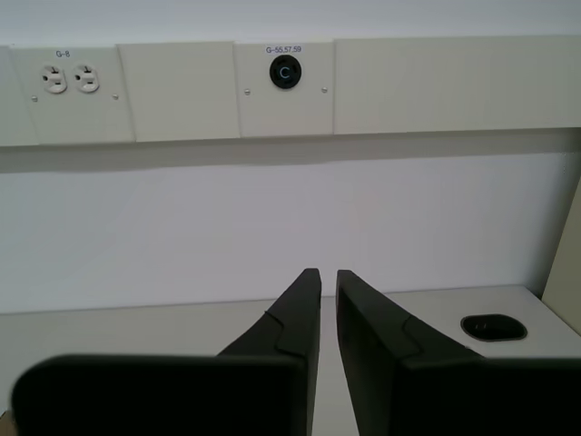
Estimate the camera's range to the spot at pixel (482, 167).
The depth is 56.9 centimetres.
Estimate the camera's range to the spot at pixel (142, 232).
The depth is 57.1 centimetres.
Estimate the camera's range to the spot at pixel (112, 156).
The depth is 51.5 centimetres.
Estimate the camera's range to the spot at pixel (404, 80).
The depth is 45.5 centimetres.
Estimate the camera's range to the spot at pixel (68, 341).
The depth is 55.2 centimetres.
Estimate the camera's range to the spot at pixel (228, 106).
The depth is 45.6 centimetres.
